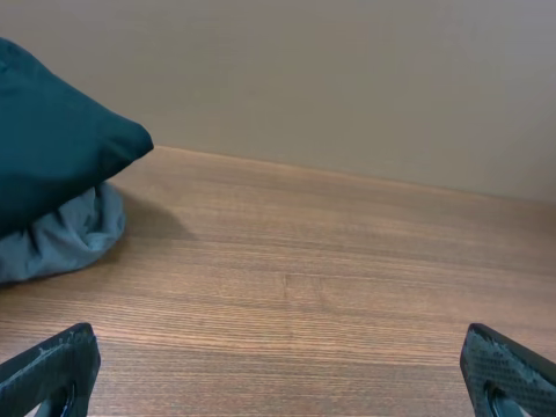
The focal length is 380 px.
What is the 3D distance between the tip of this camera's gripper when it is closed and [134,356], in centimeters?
21.9

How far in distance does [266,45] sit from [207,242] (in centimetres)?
29.1

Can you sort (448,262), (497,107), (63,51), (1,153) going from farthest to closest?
(497,107), (63,51), (448,262), (1,153)

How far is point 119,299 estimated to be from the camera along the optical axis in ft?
1.033

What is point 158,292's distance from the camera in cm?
33.1

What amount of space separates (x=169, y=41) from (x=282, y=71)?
15.8 centimetres

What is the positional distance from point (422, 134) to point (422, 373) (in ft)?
1.355

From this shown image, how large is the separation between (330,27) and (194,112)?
0.230 meters

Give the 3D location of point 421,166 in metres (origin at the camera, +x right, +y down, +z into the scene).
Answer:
(0.247, -0.073, 0.644)

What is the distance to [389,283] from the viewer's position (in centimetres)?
40.6

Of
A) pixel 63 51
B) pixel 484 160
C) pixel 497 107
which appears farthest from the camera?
pixel 484 160

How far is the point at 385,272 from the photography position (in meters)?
0.419

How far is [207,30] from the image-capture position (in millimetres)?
502

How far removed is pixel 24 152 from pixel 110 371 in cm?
17.2

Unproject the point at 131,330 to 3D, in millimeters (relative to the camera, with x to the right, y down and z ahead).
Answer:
(-113, 95, 291)

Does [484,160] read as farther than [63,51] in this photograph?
Yes

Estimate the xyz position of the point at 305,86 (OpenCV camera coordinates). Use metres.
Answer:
(0.040, -0.180, 0.553)

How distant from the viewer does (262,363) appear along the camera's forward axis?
0.289m

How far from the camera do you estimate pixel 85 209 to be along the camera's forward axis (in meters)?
0.331

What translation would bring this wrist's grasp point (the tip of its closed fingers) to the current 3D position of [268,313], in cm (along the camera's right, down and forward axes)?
(-0.9, 5.9, 23.9)

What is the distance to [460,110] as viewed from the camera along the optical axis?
590mm

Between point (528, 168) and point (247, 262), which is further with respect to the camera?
point (528, 168)

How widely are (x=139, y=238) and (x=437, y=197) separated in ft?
1.580

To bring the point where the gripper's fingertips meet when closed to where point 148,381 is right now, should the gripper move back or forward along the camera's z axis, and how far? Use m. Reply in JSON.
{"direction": "forward", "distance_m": 0.163}

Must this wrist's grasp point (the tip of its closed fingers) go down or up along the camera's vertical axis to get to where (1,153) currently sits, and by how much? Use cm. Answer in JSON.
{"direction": "up", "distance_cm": 7.4}

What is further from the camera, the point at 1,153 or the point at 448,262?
the point at 448,262

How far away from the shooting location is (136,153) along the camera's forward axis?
1.119 feet
